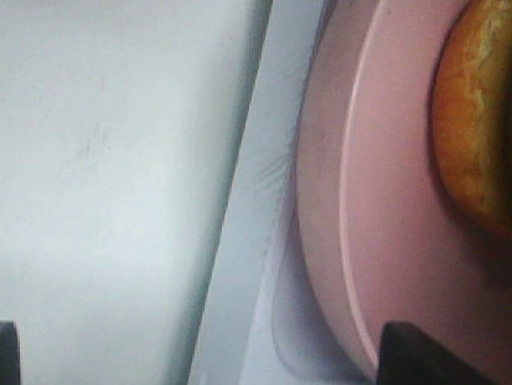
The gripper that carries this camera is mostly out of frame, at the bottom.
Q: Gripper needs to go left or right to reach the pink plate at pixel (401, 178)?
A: right
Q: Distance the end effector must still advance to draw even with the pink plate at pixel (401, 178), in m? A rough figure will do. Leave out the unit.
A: 0.14
